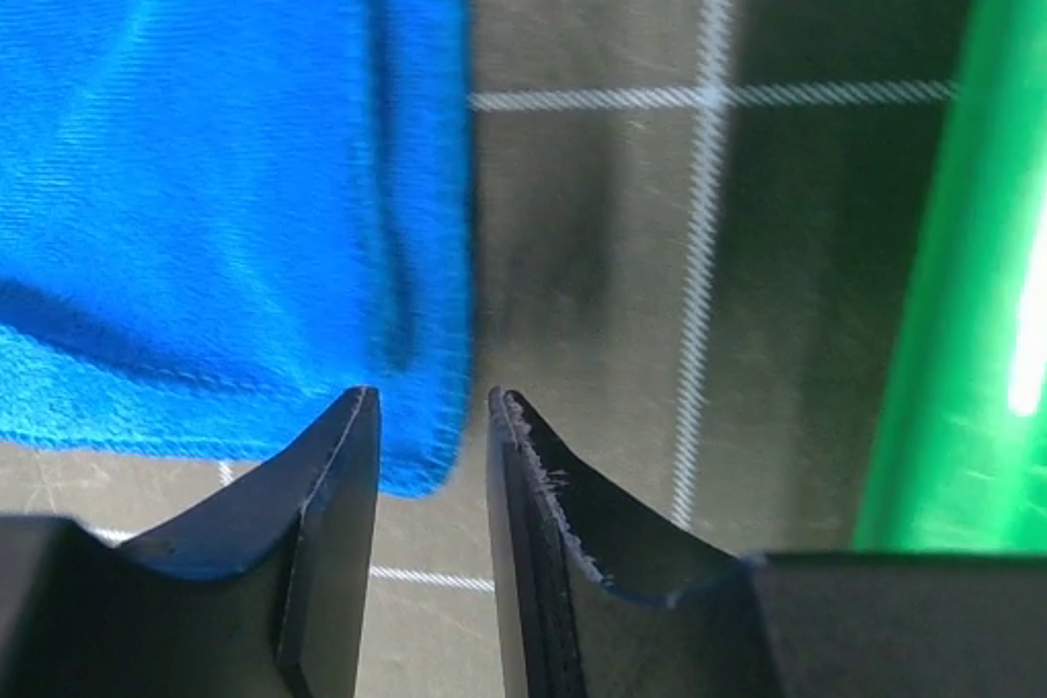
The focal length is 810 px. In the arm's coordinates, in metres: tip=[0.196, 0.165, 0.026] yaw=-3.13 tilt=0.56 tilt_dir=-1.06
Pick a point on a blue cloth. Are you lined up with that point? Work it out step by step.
Blue cloth: at (128, 173)
Going straight down, the gripper lands at: (446, 388)
Gap right in the picture ≈ -0.066 m
Gap up in the picture ≈ 0.040 m
Picture right, in the arm's axes = (cos(yaw), sin(yaw)) = (cos(-3.13), sin(-3.13)) = (-1.000, -0.012)
Picture up, in the arm's axes = (-sin(yaw), cos(yaw)) = (0.012, -1.000)
Move = gap right × picture right + gap up × picture up = -0.066 × (-1.000, -0.012) + 0.040 × (0.012, -1.000) = (0.066, -0.039) m
Goal = tip + move = (0.196, 0.165) + (0.066, -0.039) = (0.262, 0.126) m
Length of the move = √(0.066² + (-0.039)²) = 0.077 m
Lined up (within 0.02 m)? 0.077 ≥ 0.02, so no
